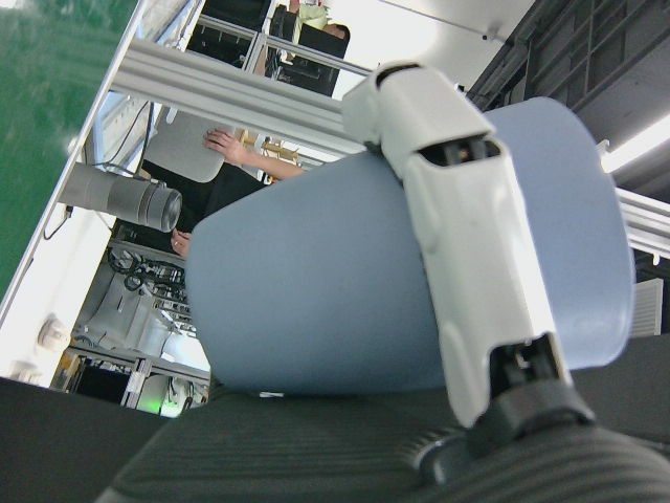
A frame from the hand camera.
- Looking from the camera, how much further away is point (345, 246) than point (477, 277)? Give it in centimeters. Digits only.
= 2.6
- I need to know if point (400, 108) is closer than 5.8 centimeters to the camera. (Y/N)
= N
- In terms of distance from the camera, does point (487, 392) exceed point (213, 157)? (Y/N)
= N
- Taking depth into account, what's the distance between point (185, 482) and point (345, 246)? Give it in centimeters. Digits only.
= 5.1
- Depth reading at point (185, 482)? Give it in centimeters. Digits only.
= 7.1
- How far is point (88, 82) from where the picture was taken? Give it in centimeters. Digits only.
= 31.3
